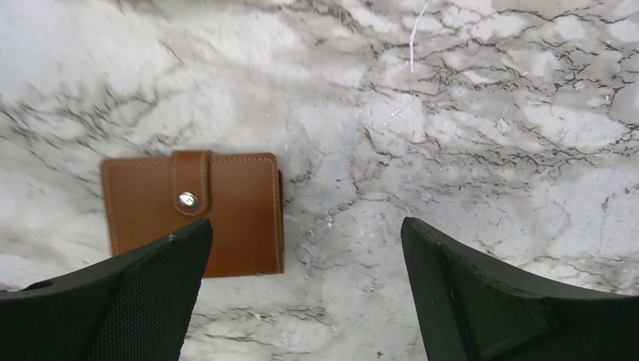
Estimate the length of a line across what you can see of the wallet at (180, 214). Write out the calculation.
Physical size ≈ 10.4 cm
Edges: (106, 216), (283, 212)
Size in pixels = √((283 − 106)² + (216 − 212)²) = 177 px
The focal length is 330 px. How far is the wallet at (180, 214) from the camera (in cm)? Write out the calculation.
Depth = focal length × physical size / size in pixels = 330 × 10.4 / 177 = 19.4 cm
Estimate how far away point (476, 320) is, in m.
0.080
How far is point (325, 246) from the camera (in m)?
0.222
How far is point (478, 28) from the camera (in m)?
0.201
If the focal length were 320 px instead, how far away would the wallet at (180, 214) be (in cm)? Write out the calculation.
Depth = focal length × physical size / size in pixels = 320 × 10.4 / 177 = 18.8 cm
